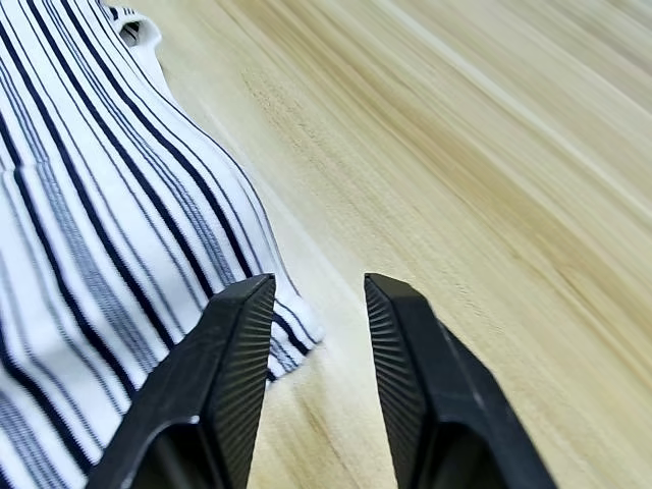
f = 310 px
<question>Please tell me the depth of the point at column 85, row 94 as seen from the camera.</question>
<answer>about 16.5 centimeters</answer>
<question>Estimate the true distance between the point at column 247, row 76 and the point at column 325, row 376.</question>
<answer>about 19.3 centimeters</answer>
<question>Is the point at column 292, row 385 less than 20 centimeters from the camera?</question>
<answer>yes</answer>
<question>How much distance separates the camera from the point at column 247, row 76?</question>
<answer>about 20.4 centimeters</answer>
<question>The point at column 296, row 267 is how far from the point at column 292, row 385?</question>
<answer>about 5.1 centimeters</answer>
<question>Tell me the distance from the viewpoint to the point at column 542, row 383.</question>
<answer>about 14.0 centimeters</answer>
<question>Any idea how far the point at column 85, row 94 is from the point at column 542, row 383?</question>
<answer>about 27.1 centimeters</answer>
<question>Tell me how far into the scene the point at column 539, row 385 sits, measured from the camera.</question>
<answer>about 13.9 centimeters</answer>
